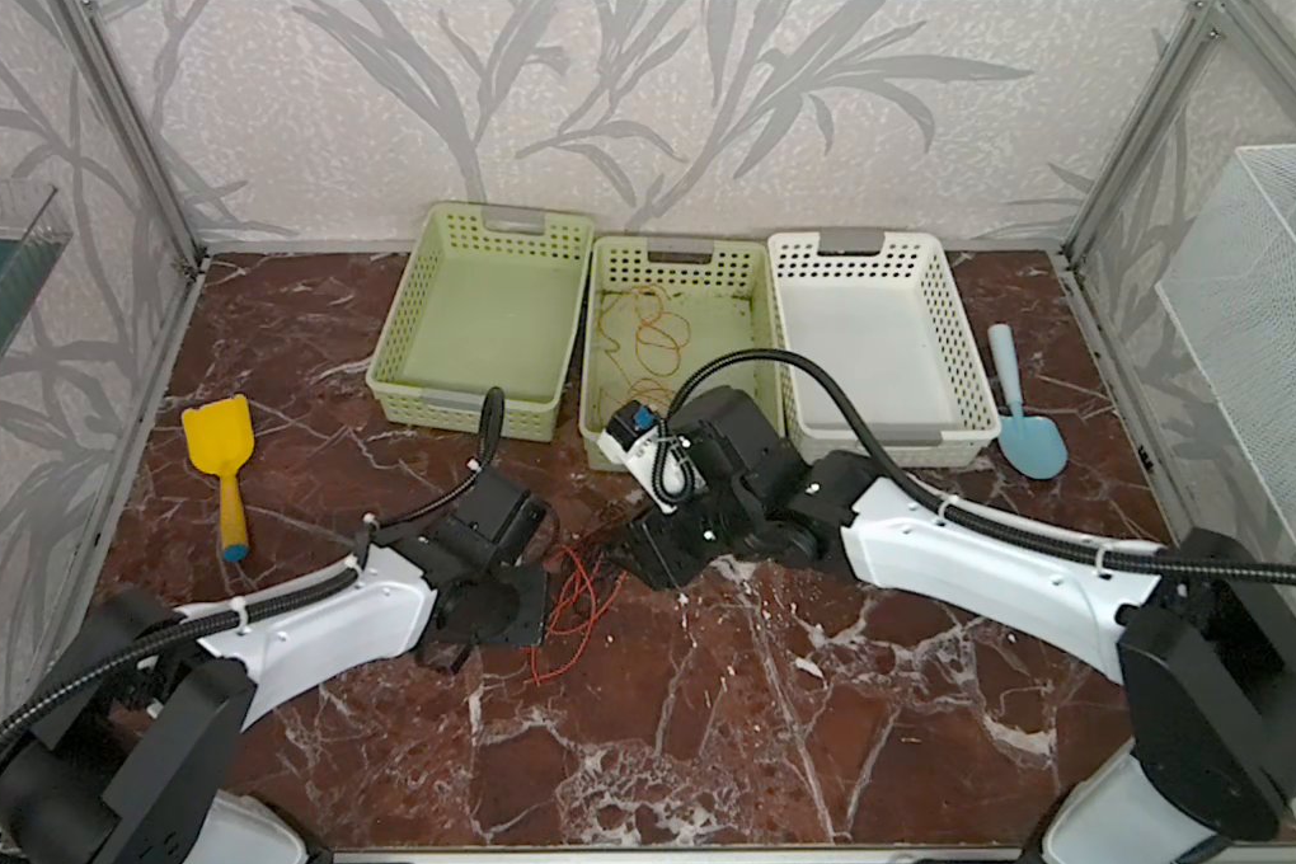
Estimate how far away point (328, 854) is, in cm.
67.2
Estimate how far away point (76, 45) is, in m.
0.996
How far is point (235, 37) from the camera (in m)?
1.038
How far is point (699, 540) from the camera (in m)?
0.744
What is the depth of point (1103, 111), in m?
1.128
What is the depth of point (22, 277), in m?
0.724
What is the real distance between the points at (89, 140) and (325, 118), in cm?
25.9
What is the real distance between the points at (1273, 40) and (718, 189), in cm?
59.4
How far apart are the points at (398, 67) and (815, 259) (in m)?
0.550
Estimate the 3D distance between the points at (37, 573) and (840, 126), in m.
1.019
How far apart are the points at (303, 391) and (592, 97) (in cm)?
48.7
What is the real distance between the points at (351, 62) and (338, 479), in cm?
46.9
